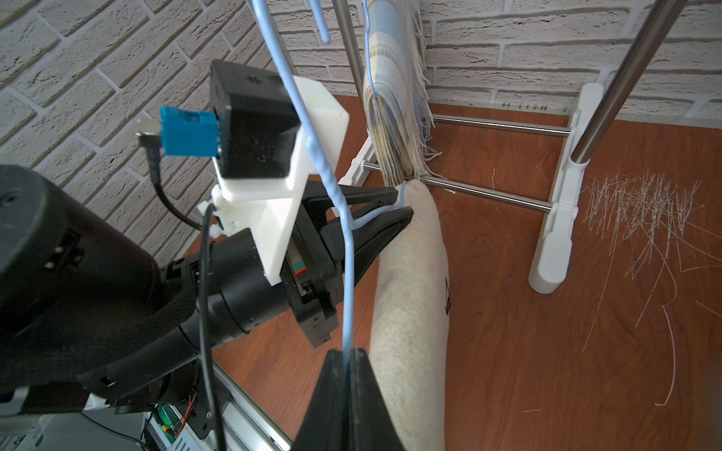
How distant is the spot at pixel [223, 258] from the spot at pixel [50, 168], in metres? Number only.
0.586
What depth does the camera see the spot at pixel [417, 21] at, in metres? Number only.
0.481
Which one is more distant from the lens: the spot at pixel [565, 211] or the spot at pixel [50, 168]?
spot at pixel [50, 168]
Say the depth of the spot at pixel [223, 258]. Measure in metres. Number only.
0.153
